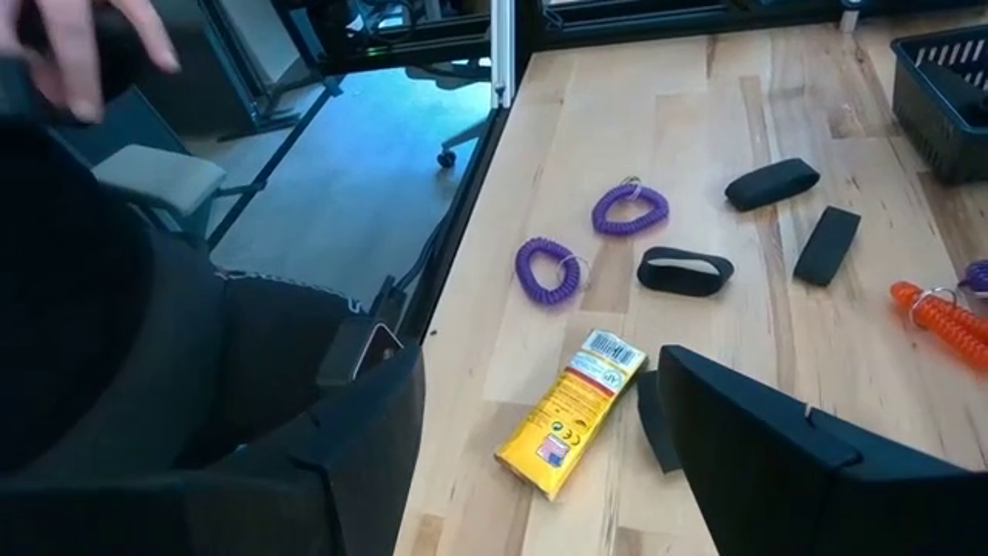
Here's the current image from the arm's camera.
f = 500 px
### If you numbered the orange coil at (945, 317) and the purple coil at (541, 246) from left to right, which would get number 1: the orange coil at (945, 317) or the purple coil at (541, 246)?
the purple coil

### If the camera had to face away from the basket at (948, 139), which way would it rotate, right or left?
left

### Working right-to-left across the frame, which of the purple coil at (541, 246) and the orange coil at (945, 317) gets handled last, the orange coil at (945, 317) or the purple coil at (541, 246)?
the purple coil

